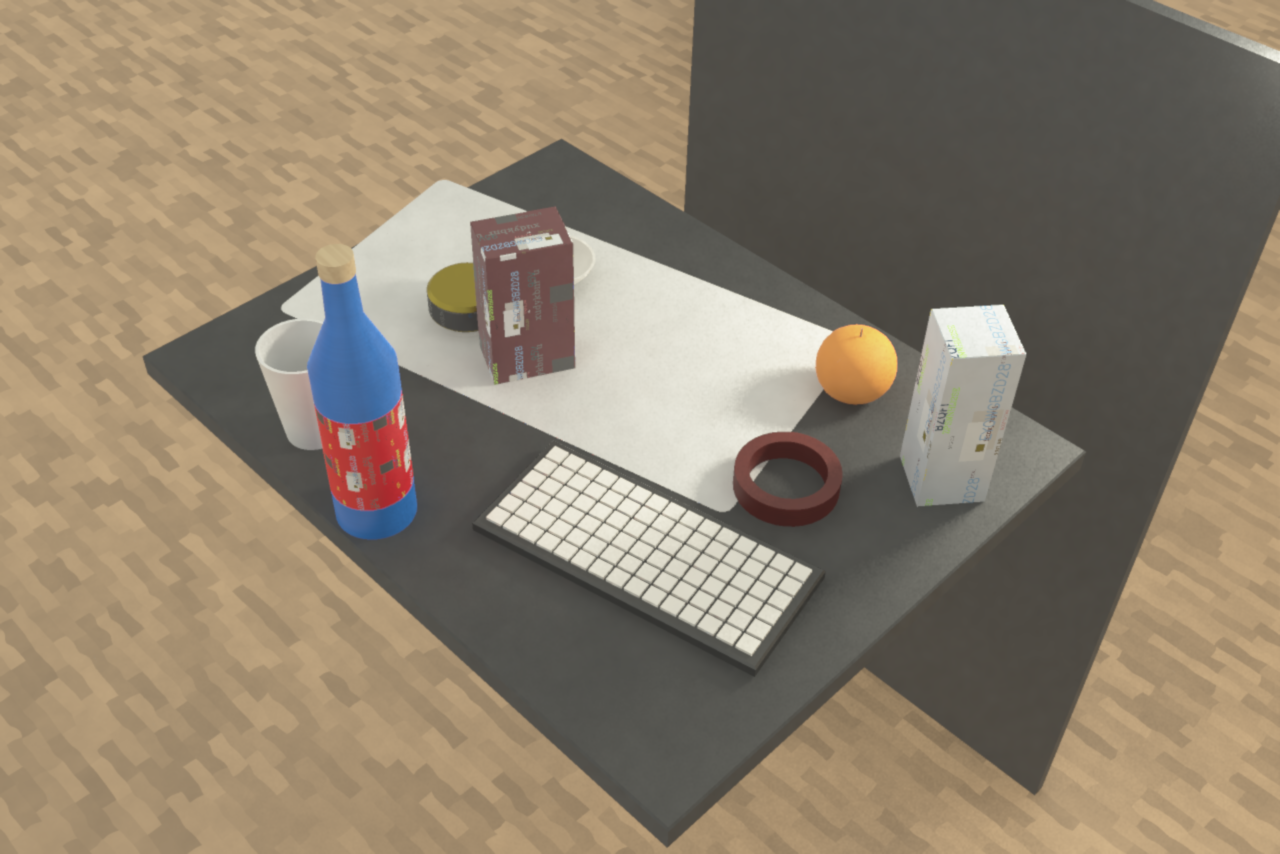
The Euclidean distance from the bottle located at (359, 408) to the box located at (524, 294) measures 0.26 meters.
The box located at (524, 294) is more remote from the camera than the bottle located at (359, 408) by 0.20 meters.
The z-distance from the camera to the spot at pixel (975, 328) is 1.25 meters.
